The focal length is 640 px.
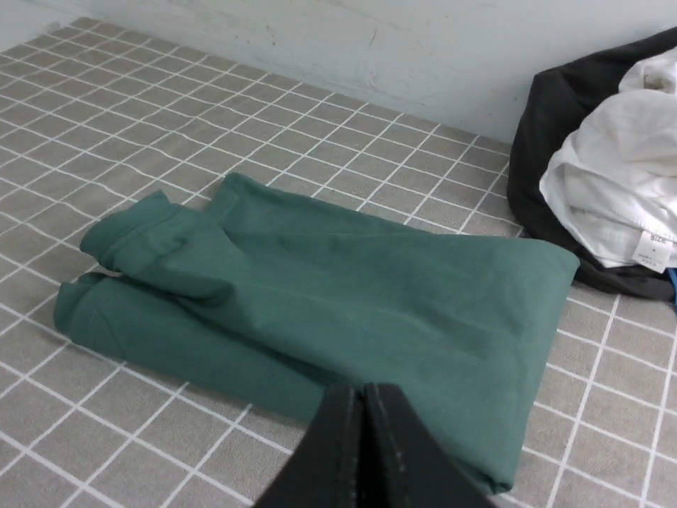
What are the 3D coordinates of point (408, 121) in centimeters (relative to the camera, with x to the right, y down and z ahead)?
(8.3, -15.7, 75.6)

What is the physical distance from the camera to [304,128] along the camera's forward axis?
0.74 metres

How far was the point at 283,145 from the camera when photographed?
27.76 inches

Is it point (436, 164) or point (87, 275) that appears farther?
point (436, 164)

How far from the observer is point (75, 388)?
1.395 feet

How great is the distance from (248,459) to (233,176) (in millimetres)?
316

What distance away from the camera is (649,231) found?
47.6 centimetres

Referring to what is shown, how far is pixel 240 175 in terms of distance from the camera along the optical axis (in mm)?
621

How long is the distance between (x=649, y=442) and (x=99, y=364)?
1.186 feet

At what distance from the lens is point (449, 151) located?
69.7 cm

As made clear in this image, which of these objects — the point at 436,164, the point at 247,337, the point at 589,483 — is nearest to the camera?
the point at 589,483

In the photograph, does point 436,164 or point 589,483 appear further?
point 436,164

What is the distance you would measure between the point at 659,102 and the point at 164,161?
1.523ft

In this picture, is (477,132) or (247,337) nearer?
(247,337)

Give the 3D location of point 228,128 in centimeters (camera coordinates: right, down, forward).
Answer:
(-12.6, -14.5, 73.9)

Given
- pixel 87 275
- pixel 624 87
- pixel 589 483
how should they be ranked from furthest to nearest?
pixel 624 87 → pixel 87 275 → pixel 589 483

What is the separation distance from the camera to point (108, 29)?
3.287 feet

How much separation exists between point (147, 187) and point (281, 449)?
1.133ft

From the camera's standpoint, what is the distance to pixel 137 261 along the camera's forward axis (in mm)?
457

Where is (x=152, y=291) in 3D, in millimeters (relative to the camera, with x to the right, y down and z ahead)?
(-133, 26, 458)

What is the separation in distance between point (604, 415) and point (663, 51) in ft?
1.11

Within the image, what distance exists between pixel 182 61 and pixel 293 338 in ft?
2.07

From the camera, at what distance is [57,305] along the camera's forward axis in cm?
45.5
